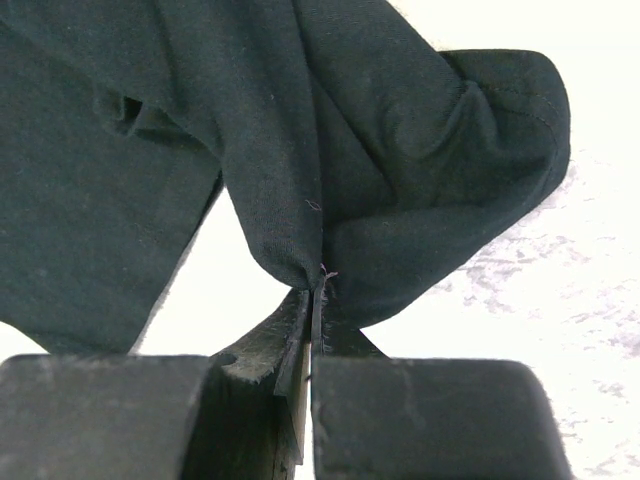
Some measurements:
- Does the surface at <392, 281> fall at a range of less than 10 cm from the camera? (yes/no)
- No.
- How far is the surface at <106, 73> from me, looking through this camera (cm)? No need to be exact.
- 16 cm.
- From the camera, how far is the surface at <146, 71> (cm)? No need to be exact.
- 16 cm.
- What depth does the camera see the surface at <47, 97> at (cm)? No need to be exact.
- 18 cm.
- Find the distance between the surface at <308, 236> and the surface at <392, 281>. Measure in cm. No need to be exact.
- 5 cm.
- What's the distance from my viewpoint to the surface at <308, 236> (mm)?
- 155 mm.
